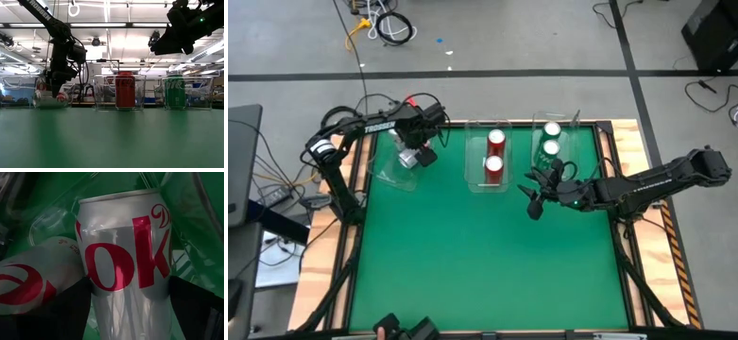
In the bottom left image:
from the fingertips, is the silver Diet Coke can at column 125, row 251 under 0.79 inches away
No
